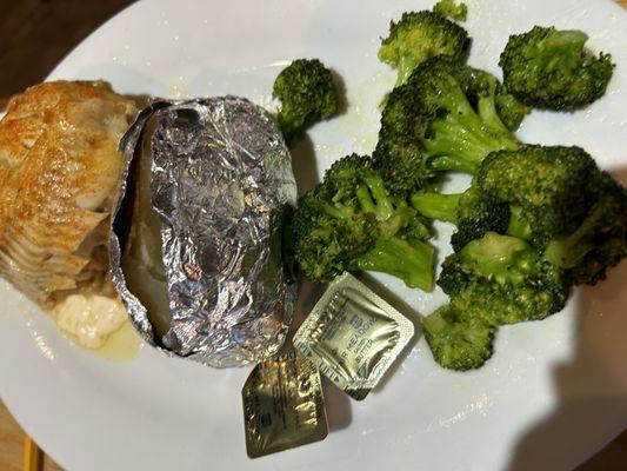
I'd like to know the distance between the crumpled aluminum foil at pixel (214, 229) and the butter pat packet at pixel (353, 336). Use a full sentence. In the real scene, the crumpled aluminum foil at pixel (214, 229) and the butter pat packet at pixel (353, 336) are separated by 7.6 cm, point to point.
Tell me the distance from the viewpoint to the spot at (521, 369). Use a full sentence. The distance from the camera to the spot at (521, 369) is 33.1 cm.
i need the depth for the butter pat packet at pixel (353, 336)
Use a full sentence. The depth of the butter pat packet at pixel (353, 336) is 35.1 cm.
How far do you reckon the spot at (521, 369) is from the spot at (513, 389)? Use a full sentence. The segment joining the spot at (521, 369) and the spot at (513, 389) has a length of 0.9 cm.
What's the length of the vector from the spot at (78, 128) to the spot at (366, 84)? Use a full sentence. The actual distance between the spot at (78, 128) and the spot at (366, 84) is close to 13.3 cm.
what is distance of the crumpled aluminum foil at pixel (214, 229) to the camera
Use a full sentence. In camera coordinates, the crumpled aluminum foil at pixel (214, 229) has a depth of 33.4 cm.
